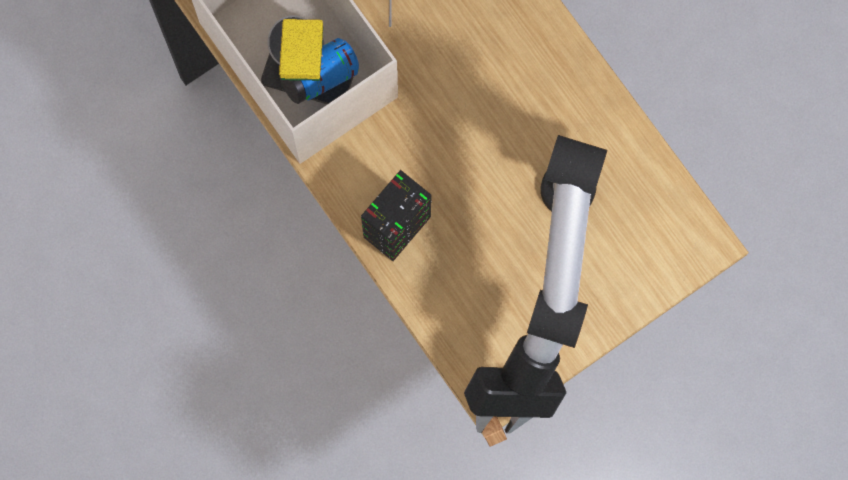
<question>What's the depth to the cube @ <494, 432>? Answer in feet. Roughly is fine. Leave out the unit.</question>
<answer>11</answer>
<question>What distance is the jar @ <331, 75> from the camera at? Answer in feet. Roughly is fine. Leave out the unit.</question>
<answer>11</answer>
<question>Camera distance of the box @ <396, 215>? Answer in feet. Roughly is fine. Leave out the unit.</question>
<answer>11</answer>
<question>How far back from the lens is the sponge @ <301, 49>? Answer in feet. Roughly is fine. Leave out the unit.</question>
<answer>11</answer>
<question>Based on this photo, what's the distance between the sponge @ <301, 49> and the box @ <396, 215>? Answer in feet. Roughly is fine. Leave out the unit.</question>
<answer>1</answer>
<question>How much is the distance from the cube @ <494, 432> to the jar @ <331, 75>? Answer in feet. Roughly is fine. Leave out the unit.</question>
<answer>2</answer>
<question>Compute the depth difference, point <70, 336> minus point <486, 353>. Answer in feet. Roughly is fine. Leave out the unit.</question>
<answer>3</answer>
